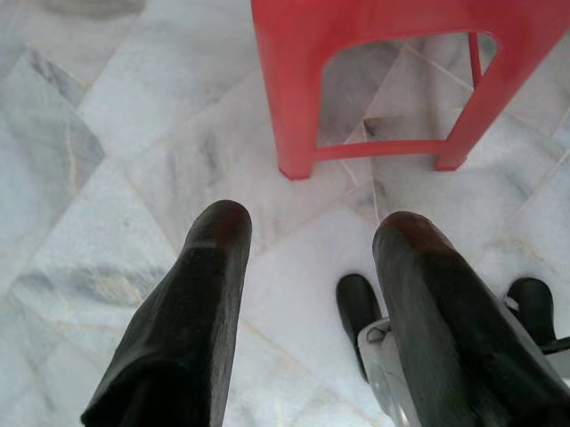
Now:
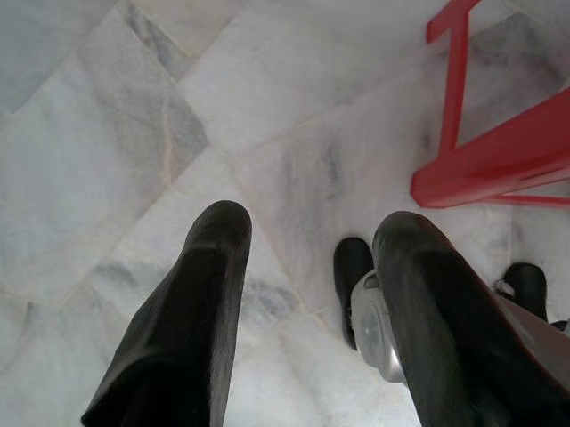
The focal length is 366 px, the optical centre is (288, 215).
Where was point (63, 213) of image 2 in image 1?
out of view
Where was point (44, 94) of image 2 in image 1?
out of view
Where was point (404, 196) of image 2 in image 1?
[274, 172]
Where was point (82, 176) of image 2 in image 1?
[3, 199]
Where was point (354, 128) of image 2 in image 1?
[224, 121]
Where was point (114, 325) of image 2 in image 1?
[36, 328]
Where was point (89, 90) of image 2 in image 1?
[5, 126]
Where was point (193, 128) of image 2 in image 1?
[91, 144]
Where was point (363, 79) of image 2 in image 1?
[227, 79]
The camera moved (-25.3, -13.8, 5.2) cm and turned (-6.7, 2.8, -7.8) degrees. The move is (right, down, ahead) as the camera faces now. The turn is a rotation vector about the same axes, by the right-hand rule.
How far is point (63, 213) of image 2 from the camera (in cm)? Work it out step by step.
Same point in image 1: out of view, so can't triangulate
Estimated depth: about 70.4 cm
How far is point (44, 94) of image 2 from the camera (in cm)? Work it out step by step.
Same point in image 1: out of view, so can't triangulate
Estimated depth: about 70.8 cm
